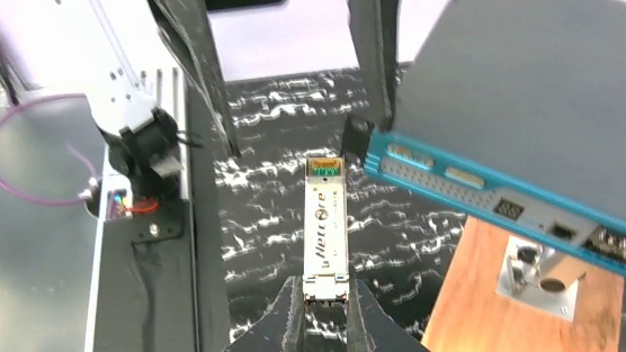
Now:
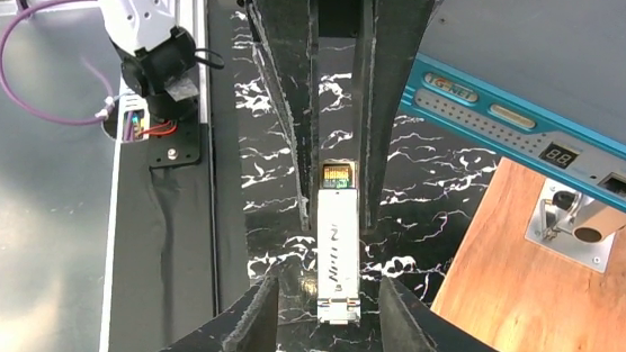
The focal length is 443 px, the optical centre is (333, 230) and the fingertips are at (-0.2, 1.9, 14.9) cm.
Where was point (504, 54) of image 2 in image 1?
[453, 125]
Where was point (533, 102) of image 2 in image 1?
[480, 163]
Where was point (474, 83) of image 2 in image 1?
[429, 149]
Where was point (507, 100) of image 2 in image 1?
[458, 162]
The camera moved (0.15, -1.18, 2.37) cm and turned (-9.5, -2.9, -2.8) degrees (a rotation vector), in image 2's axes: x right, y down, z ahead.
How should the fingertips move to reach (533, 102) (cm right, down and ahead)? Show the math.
In image 1: (480, 163)
Lens distortion: small
With the camera's turn undone = (480, 163) rotated by (9.5, 2.9, 2.8) degrees = (517, 92)
Parallax in x = 517 - 533 = -16 px
Pixels from centre = 517 - 333 = 184 px
Depth = (focal length × move right - pixels from centre × move ahead) / parallax = (443 × 0.15 - 184 × 2.37) / (-16) = (66.45 - 436.08) / (-16) = -369.63 / (-16) = 23.1 cm
Right of the camera = (x - centre x) × depth / focal length = (533 - 333) × 23.1 / 443 = 10.4 cm
Down from the camera = (y - centre y) × depth / focal length = (102 - 230) × 23.1 / 443 = -6.7 cm
Offset = (right, down, depth) - fingertips = (10.4, -6.7, 23.1) - (-0.2, 1.9, 14.9) = (10.6, -8.6, 8.2) cm
Would closing now pinch that exact spot? no
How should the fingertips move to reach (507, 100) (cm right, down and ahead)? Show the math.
In image 1: (458, 162)
Lens distortion: small
With the camera's turn undone = (458, 162) rotated by (9.5, 2.9, 2.8) degrees = (493, 90)
Parallax in x = 493 - 507 = -14 px
Pixels from centre = 493 - 333 = 160 px
Depth = (focal length × move right - pixels from centre × move ahead) / parallax = (443 × 0.15 - 160 × 2.37) / (-14) = (66.45 - 379.2) / (-14) = -312.75 / (-14) = 22.3 cm
Right of the camera = (x - centre x) × depth / focal length = (507 - 333) × 22.3 / 443 = 8.8 cm
Down from the camera = (y - centre y) × depth / focal length = (100 - 230) × 22.3 / 443 = -6.5 cm
Offset = (right, down, depth) - fingertips = (8.8, -6.5, 22.3) - (-0.2, 1.9, 14.9) = (9.0, -8.4, 7.4) cm
Would closing now pinch that exact spot? no
